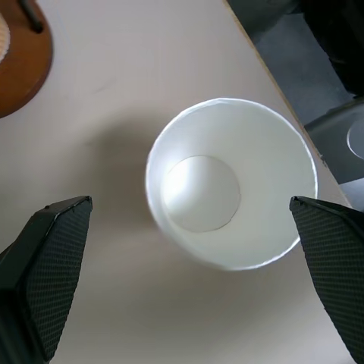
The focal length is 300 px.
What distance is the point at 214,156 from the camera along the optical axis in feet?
0.725

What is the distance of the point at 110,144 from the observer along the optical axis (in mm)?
218

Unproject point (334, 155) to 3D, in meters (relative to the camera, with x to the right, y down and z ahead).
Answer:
(0.197, -0.035, 0.402)

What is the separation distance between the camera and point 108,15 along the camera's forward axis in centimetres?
22.7

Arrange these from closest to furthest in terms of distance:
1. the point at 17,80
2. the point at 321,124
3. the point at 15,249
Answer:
1. the point at 15,249
2. the point at 17,80
3. the point at 321,124

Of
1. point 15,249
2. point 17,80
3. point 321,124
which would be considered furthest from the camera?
point 321,124

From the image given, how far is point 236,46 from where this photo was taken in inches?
9.61

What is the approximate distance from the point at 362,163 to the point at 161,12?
31.4 centimetres

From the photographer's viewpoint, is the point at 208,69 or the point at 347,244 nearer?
the point at 347,244

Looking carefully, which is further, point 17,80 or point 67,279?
point 17,80

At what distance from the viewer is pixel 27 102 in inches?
8.16

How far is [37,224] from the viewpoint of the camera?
0.072 meters

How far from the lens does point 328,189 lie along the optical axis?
22.9 cm

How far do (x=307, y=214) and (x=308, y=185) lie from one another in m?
0.058

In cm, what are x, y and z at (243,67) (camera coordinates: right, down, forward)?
(4.9, -9.2, 24.3)

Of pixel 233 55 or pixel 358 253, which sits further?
pixel 233 55

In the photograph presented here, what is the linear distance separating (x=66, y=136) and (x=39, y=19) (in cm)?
8.3

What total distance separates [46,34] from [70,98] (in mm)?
47

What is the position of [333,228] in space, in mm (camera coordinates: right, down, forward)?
(41, 13, 84)

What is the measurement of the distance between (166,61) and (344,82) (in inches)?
11.36

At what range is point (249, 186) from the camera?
20.9 centimetres

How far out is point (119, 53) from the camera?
22.6 cm

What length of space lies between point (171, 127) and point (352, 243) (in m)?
0.092
